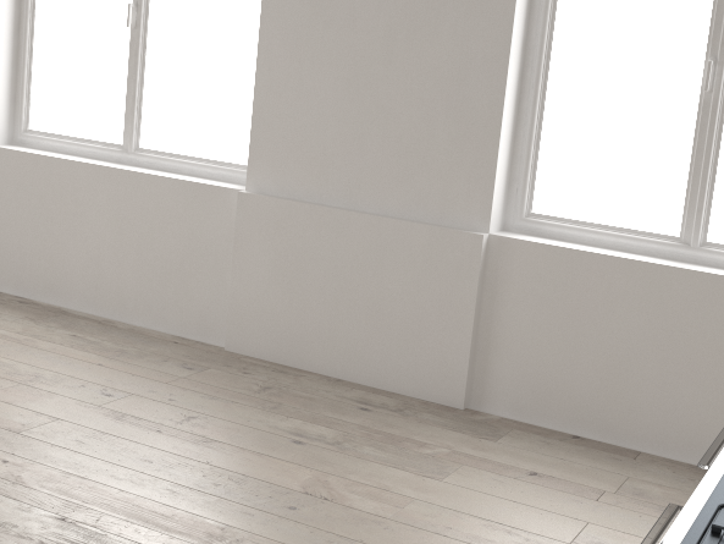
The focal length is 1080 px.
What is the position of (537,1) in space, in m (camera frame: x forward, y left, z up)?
(4.85, -0.80, 1.24)

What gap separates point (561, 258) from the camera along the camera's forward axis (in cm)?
475

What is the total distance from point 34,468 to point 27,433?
0.36 metres

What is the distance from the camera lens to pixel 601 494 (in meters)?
4.14

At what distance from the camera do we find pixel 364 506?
385 cm

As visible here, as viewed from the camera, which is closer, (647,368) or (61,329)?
(647,368)

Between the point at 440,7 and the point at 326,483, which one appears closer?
the point at 326,483

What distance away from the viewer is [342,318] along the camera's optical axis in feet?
17.3

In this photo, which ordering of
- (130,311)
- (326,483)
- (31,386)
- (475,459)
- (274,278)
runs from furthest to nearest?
(130,311) → (274,278) → (31,386) → (475,459) → (326,483)

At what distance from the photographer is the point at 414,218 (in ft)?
16.7

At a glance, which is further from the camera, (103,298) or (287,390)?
(103,298)

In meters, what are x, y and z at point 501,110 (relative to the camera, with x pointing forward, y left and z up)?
(4.80, -0.63, 0.73)

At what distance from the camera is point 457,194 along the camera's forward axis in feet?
16.3

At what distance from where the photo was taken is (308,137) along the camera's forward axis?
531 cm

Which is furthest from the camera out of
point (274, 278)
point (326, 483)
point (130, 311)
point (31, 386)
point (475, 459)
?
point (130, 311)

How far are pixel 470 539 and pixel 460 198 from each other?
1793 mm

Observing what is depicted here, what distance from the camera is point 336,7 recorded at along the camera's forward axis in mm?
5146

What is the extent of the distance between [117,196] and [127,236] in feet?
0.73

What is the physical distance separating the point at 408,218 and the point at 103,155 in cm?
203

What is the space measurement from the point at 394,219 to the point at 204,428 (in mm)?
1316

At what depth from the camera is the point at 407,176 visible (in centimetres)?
507

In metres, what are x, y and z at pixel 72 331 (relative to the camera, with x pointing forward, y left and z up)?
(5.72, 1.48, -0.30)

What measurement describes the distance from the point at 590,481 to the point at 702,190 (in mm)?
1343
